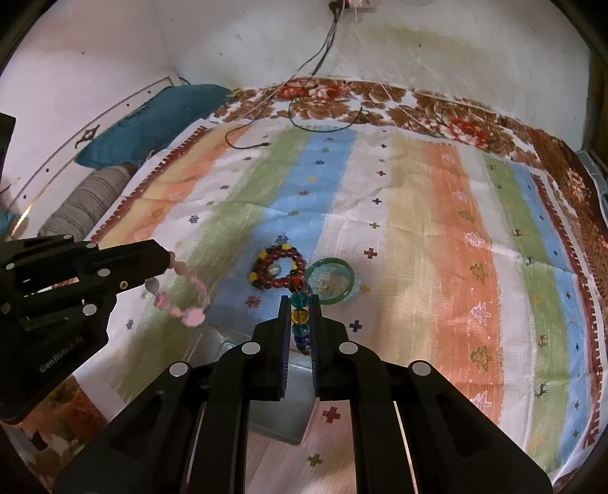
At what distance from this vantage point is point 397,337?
260 millimetres

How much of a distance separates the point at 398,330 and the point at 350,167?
14.21 inches

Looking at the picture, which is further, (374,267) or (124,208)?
(124,208)

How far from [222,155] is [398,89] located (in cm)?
67.8

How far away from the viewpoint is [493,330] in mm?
238

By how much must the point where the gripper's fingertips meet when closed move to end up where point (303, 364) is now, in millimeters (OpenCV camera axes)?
(-1, 95, 113)

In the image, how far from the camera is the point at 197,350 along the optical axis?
0.265m

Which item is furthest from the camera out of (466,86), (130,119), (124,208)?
(130,119)

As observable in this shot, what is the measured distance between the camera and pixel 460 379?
0.685 ft

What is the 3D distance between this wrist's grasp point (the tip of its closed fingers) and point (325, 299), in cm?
18.2

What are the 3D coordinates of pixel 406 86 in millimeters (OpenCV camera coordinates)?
(396, -622, 677)

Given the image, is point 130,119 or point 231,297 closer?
point 231,297

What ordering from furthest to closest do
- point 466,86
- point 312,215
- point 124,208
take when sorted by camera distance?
point 466,86 > point 124,208 > point 312,215

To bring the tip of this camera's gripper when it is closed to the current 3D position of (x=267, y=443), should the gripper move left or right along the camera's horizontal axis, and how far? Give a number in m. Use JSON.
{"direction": "left", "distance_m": 0.040}

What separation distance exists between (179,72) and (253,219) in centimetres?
117.8

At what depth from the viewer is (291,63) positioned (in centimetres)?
75.8

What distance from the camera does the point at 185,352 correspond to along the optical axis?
0.264 m

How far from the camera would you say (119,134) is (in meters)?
0.609

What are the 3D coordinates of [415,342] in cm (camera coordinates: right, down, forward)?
(14.0, 11.8, 25.2)

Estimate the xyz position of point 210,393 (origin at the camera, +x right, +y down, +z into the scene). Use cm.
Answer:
(-2.7, 4.3, 5.6)

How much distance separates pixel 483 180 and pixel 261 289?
22.49 inches

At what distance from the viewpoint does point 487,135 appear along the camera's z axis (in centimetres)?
53.8

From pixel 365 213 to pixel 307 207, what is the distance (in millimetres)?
104

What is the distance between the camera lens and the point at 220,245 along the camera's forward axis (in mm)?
383

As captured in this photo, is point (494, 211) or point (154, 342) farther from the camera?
point (494, 211)

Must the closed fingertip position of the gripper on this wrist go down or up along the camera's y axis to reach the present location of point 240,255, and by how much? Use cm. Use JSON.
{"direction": "up", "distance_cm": 2.5}

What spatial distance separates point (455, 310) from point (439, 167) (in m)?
0.372
